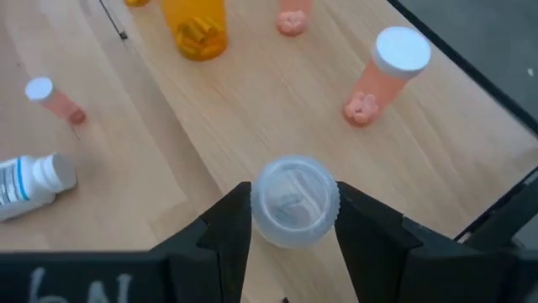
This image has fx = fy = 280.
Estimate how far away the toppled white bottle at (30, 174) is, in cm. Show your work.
Physical size ~ 5.3 cm
Edges: (24, 155), (41, 206)
Size in pixels = sqrt((41 - 24)**2 + (206 - 155)**2) = 54 px
Depth = focal length * physical size / size in pixels = 280 * 5.3 / 54 = 27.5 cm
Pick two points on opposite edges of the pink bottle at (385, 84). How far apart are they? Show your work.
Physical size ~ 6.1 cm
Edges: (366, 124), (412, 30)
Size in pixels = sqrt((412 - 366)**2 + (124 - 30)**2) = 105 px
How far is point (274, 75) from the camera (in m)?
0.194
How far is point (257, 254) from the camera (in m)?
0.285
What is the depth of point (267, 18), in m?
0.212
